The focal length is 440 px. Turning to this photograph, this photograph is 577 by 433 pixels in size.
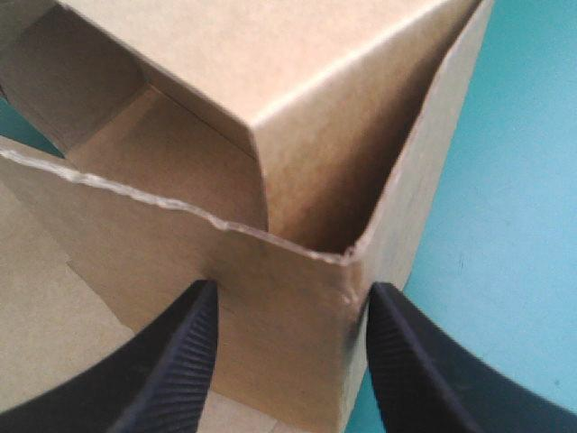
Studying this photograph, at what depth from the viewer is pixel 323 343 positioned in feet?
0.404

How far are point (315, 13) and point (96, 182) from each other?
0.243 feet

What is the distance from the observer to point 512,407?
2.64 inches

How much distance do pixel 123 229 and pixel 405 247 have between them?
0.107m

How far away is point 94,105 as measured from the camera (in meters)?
0.348

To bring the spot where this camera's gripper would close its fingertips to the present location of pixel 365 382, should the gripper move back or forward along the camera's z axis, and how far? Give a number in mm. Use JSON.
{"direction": "forward", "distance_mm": 128}

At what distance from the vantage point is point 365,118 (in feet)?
0.464

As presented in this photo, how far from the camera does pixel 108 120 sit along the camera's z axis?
0.360m

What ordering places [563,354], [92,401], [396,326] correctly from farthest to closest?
1. [563,354]
2. [396,326]
3. [92,401]

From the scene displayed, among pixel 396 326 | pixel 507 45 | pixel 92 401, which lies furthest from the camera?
pixel 507 45

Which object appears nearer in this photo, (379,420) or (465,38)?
(465,38)

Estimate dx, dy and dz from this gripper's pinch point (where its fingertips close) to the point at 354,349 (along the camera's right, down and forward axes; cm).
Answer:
(1.8, 1.3, 0.8)

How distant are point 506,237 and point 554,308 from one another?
0.149 ft

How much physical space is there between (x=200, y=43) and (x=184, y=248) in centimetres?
5.5

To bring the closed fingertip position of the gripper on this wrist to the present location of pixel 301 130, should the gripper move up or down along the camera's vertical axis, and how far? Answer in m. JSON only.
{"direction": "up", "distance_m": 0.050}

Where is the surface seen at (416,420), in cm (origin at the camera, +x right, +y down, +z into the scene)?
(2.4, 4.1, 8.3)

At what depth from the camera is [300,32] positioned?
121 mm

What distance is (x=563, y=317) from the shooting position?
0.242 m

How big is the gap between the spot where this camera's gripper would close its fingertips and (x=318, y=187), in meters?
0.043

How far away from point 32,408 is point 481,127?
0.982 feet

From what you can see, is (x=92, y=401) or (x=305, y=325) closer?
(x=92, y=401)

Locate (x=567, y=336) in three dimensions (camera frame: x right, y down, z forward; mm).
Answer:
(148, 75, 237)

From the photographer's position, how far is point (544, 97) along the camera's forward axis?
0.300 metres

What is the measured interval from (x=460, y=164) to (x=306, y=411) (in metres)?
0.182

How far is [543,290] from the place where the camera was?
0.250m

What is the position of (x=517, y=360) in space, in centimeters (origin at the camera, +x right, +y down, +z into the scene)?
(12.2, 8.7, 23.8)
